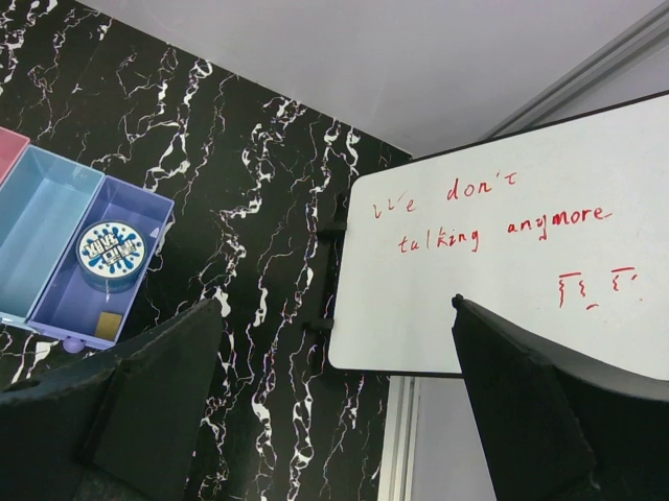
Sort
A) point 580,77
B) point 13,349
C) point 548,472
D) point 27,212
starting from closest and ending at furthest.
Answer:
1. point 548,472
2. point 13,349
3. point 27,212
4. point 580,77

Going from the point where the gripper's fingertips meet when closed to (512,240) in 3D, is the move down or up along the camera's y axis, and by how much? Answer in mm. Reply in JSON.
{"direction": "up", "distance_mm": 35}

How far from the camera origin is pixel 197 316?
126mm

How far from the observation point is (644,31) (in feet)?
1.459

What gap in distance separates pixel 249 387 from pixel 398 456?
232 mm

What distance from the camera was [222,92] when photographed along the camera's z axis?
60.8 cm

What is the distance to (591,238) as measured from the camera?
0.403 meters

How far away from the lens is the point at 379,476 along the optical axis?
0.540 m

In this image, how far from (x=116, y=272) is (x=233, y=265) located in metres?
0.156

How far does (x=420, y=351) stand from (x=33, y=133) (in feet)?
1.706

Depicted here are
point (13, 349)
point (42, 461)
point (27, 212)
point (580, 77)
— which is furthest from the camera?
point (580, 77)

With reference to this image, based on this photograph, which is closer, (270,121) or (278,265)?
(278,265)

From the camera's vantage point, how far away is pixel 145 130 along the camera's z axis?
54.1 centimetres

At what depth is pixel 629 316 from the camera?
0.358m

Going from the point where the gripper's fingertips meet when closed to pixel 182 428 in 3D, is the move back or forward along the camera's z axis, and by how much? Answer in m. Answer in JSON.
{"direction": "back", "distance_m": 0.037}

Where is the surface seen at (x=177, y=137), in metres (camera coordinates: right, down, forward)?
(-0.221, -0.161, 0.557)

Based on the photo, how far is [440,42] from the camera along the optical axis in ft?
1.701

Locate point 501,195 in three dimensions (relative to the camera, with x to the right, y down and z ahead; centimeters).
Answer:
(19.1, -7.0, 48.0)

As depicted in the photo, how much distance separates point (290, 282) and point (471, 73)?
1.247 ft

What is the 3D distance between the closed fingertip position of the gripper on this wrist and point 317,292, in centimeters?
43.2

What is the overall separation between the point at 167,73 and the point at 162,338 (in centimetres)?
58.6

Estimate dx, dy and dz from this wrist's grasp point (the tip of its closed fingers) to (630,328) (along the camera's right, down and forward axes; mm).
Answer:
(258, 45, 205)

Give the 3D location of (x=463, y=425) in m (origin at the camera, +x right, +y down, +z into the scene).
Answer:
(0.169, 0.231, 0.552)

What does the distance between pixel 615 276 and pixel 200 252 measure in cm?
46.0

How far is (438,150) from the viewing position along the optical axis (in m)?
0.728

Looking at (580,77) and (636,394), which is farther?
(580,77)

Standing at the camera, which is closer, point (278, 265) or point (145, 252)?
point (145, 252)
